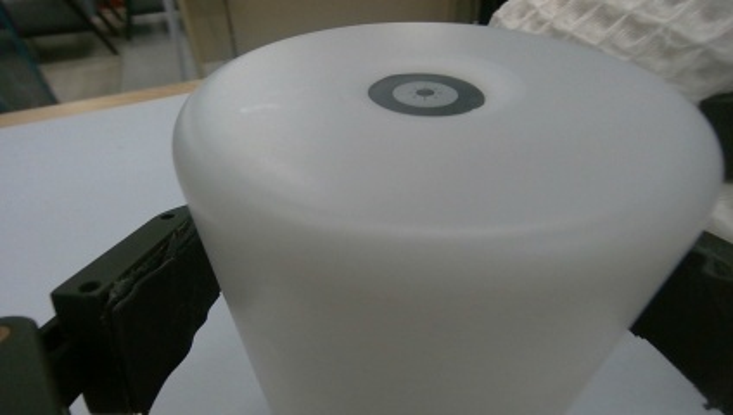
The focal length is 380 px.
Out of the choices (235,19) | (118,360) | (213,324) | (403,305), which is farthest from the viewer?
(235,19)

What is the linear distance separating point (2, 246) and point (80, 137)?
12.6cm

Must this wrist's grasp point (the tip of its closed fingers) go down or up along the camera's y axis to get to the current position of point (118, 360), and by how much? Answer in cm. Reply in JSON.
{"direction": "down", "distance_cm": 2.4}

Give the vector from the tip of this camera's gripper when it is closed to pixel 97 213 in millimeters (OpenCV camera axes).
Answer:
(-175, 2, 117)

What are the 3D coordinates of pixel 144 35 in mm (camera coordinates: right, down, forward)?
(-1793, -1392, 3006)

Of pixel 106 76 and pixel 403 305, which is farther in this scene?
pixel 106 76

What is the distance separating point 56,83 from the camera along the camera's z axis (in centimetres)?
225.4

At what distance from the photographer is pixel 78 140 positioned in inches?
11.81

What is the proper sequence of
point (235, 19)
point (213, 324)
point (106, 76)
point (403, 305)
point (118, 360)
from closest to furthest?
point (403, 305) < point (118, 360) < point (213, 324) < point (235, 19) < point (106, 76)

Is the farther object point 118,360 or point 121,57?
point 121,57

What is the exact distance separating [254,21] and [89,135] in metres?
1.317

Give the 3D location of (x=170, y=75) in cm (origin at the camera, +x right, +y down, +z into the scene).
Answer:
(-120.7, -81.6, 229.6)

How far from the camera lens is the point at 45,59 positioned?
2589mm

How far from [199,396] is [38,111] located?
39.0 cm

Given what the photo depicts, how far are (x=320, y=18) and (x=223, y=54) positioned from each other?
0.413 meters

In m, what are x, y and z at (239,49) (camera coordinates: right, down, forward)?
(-0.499, -0.623, 1.469)

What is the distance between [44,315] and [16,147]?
199 millimetres

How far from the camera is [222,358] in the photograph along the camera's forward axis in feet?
0.510

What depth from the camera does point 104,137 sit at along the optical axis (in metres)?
0.302

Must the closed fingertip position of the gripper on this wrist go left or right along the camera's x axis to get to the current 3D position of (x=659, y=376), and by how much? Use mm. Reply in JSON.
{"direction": "right", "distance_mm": 104}

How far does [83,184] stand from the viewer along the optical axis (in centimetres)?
25.4

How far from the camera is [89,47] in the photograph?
9.100 feet

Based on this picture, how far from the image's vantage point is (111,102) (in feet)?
1.283

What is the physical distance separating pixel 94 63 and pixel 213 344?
10.311ft

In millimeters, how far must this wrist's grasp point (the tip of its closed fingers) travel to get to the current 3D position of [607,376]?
111

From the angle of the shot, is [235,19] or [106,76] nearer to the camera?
[235,19]

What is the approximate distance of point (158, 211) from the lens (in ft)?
0.748
